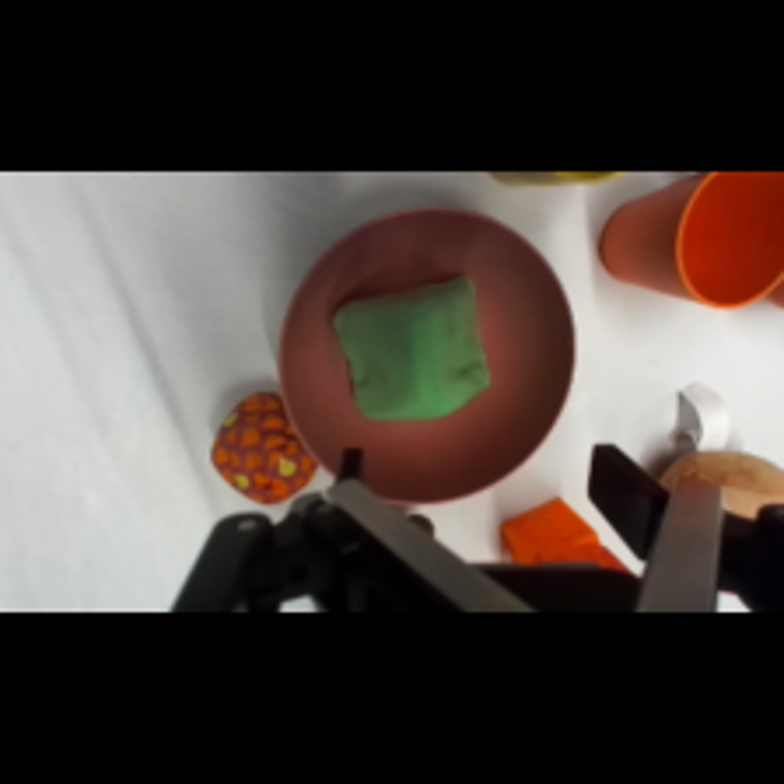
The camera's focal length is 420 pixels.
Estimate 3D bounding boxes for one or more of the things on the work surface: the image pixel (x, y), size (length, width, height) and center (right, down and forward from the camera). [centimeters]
reddish brown plate: [526, 313], [17.0, 16.8, 5.8], [2.1, -2.2, 27.4] cm
white plastic object: [701, 418], [4.8, 3.1, 2.7], [24.9, 1.8, 33.9] cm

